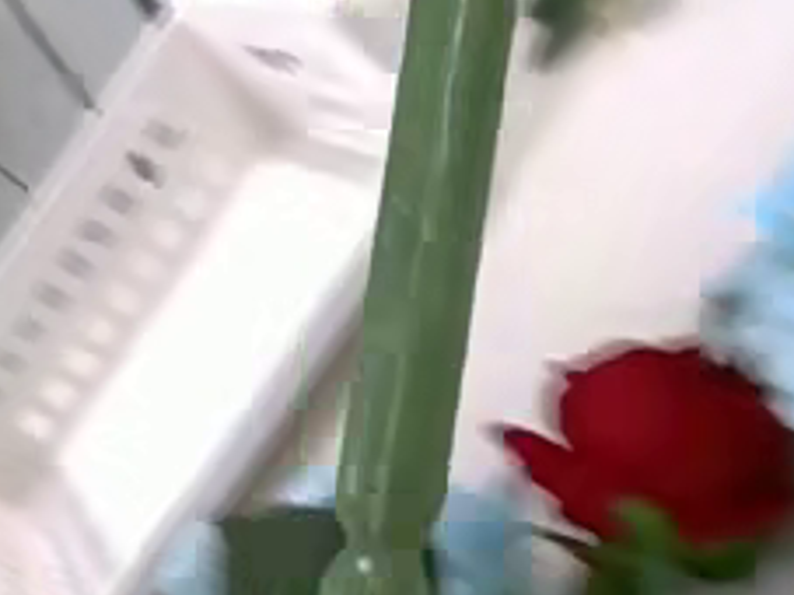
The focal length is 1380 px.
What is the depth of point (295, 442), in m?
0.679
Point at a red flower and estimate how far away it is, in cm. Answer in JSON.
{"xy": [708, 449], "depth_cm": 39.1}
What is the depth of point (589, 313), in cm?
55.2
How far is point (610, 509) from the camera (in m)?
0.401
